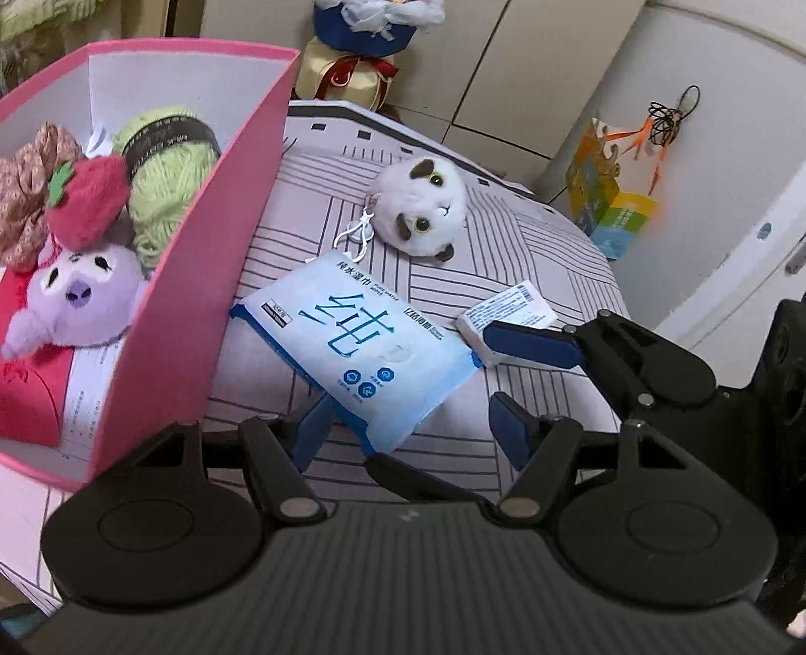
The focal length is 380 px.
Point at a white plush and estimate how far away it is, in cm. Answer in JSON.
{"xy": [420, 212], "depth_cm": 24.8}
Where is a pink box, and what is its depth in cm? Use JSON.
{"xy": [216, 241], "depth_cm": 14.3}
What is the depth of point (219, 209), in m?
0.136
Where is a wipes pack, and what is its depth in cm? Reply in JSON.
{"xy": [357, 347], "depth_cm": 18.7}
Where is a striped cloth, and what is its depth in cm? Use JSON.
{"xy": [544, 241], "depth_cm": 38.8}
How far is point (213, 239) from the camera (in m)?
0.138
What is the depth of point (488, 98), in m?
0.871
